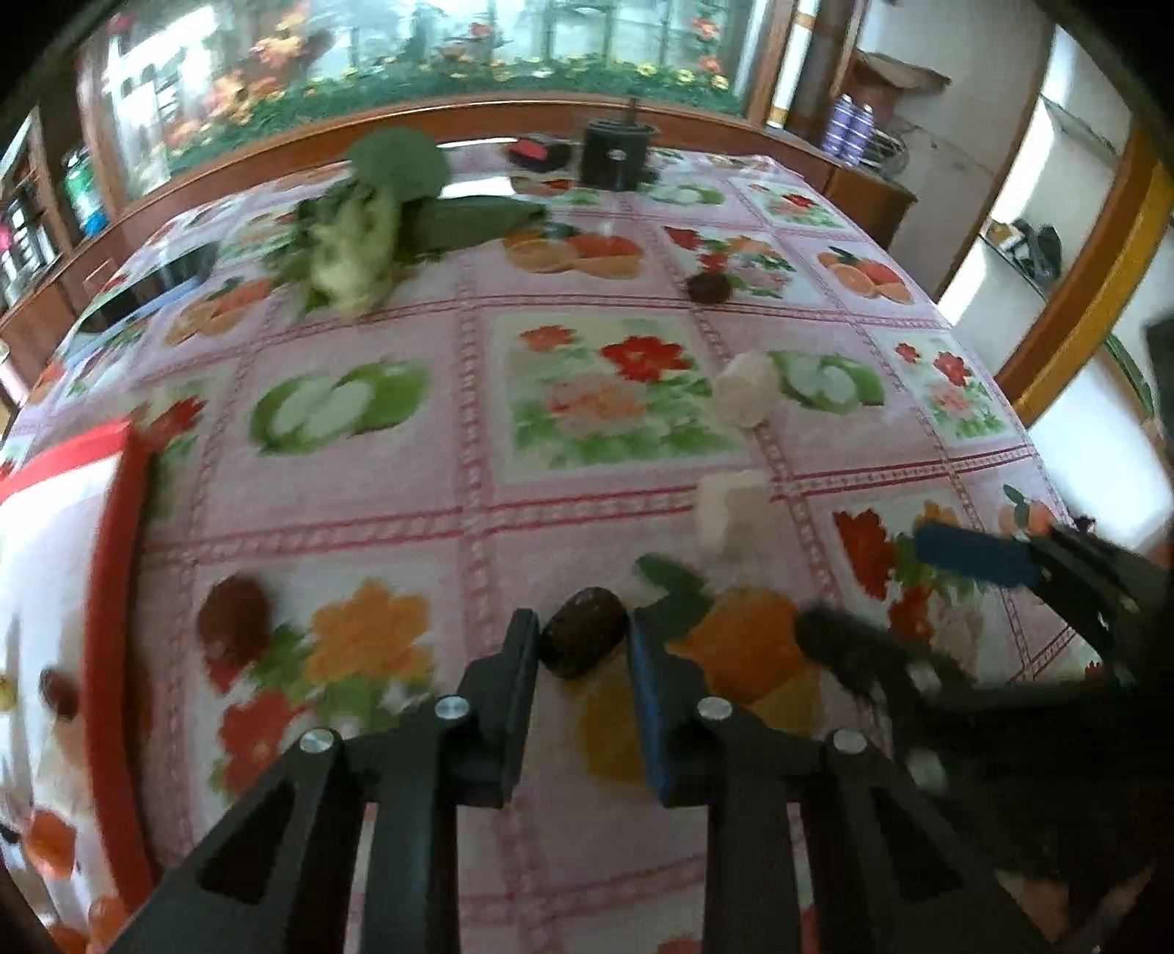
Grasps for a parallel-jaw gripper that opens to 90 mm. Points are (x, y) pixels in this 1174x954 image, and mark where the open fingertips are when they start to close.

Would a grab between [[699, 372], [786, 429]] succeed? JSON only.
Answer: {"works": true}

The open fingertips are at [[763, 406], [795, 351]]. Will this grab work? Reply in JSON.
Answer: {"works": false, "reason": "finger_hits_object"}

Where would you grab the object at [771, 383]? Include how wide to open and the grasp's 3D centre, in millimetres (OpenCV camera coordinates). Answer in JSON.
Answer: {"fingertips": [[693, 374], [790, 428]], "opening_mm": 49, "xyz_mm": [70, -45, 183]}

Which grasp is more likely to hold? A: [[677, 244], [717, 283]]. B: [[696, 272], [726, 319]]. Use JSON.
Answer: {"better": "B", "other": "misses"}

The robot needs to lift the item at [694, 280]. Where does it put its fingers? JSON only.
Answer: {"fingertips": [[681, 271], [727, 319]]}

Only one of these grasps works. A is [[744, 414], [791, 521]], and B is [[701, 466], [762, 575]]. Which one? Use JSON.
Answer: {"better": "B", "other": "misses"}

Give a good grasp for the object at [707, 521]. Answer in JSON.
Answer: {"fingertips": [[668, 528], [780, 514]]}

